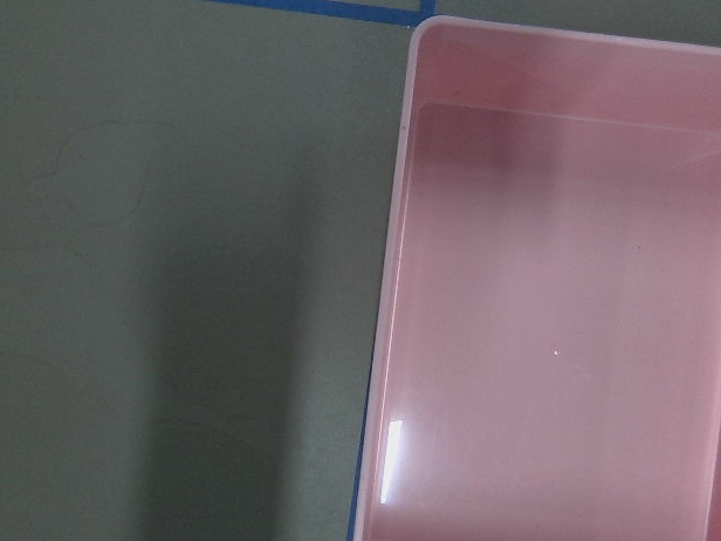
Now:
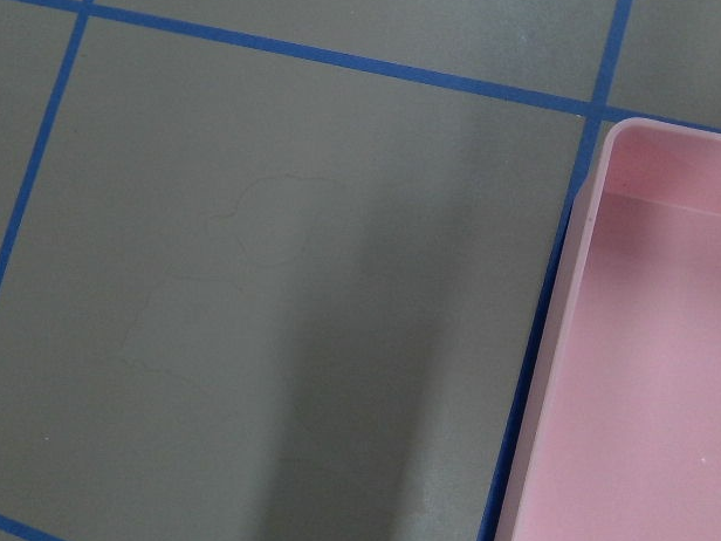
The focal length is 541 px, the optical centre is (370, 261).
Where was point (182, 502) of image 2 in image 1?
[53, 485]
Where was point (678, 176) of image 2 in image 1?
[500, 77]
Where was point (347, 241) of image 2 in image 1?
[186, 187]
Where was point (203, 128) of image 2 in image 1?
[4, 80]
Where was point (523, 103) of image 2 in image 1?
[351, 18]
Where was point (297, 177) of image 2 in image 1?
[121, 123]
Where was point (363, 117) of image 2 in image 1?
[184, 49]
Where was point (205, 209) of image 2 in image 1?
[23, 171]
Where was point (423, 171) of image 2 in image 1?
[257, 102]
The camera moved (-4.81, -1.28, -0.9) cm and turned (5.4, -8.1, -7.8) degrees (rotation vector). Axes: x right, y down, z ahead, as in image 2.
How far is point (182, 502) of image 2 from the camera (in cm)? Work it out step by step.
In image 1: (53, 485)
Lens distortion: small
Without the rotation = (53, 485) rotated by (-5.4, 8.1, 7.8) degrees = (109, 489)
Shift in x = 109 - 182 = -73 px
Pixels from centre = 109 - 370 = -261 px
Depth = (focal length × move right - pixels from centre × move ahead) / shift = (541 × (-4.81) - (-261) × (-0.9)) / (-73) = (-2602.21 - 234.9) / (-73) = -2837.11 / (-73) = 38.9 cm
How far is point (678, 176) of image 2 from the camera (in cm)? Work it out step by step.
In image 1: (500, 77)
Lens distortion: small
Without the rotation = (500, 77) rotated by (-5.4, 8.1, 7.8) degrees = (601, 150)
Shift in x = 601 - 678 = -77 px
Pixels from centre = 601 - 370 = 231 px
Depth = (focal length × move right - pixels from centre × move ahead) / shift = (541 × (-4.81) - 231 × (-0.9)) / (-77) = (-2602.21 - (-207.9)) / (-77) = -2394.31 / (-77) = 31.1 cm
